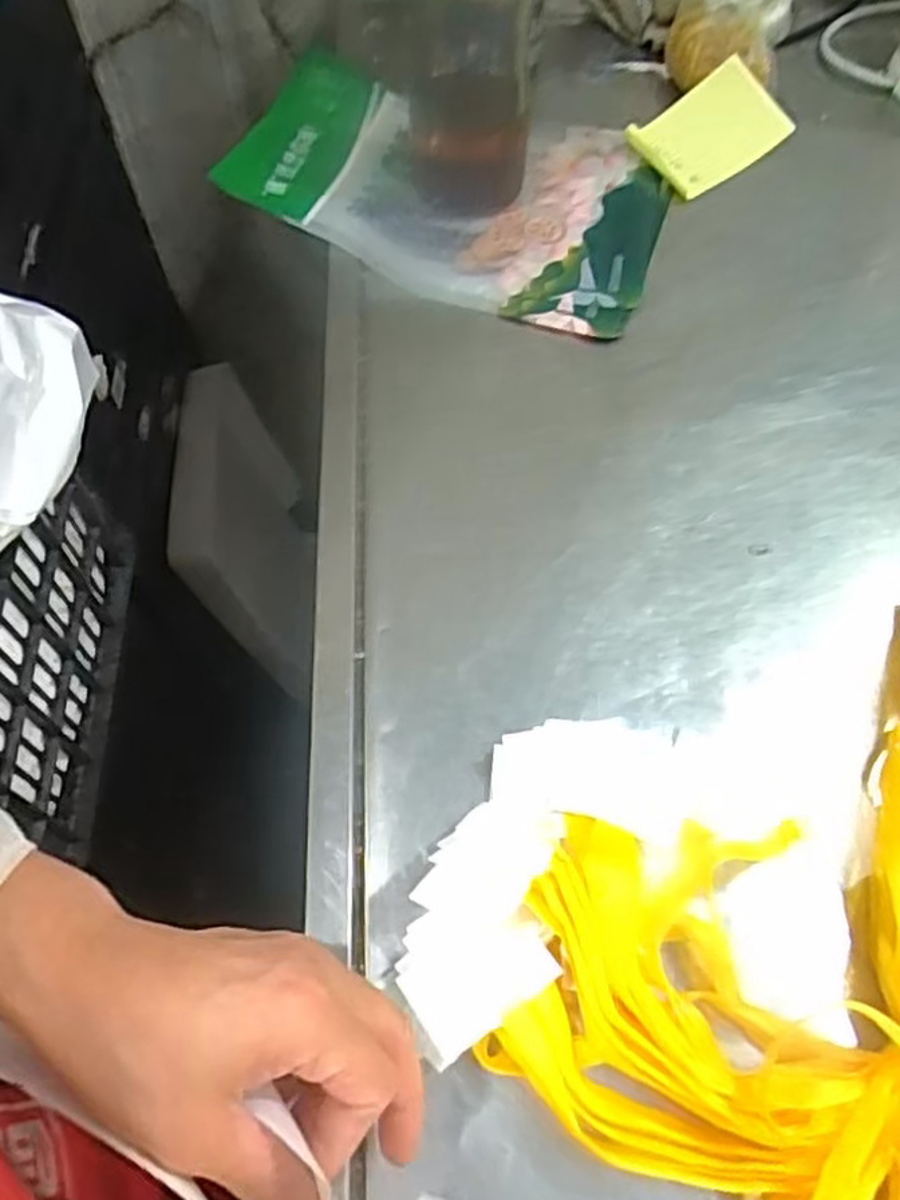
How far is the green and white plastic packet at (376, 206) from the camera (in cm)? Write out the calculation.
Opposite edges: (239, 139), (655, 250)
Physical size ≈ 31.6 cm
Size in pixels = √((655 - 239)² + (250 - 139)²) = 431 px
Focal length ≈ 870 px
Distance from the camera = focal length × physical size / size in pixels = 870 × 31.6 / 431 = 63.8 cm
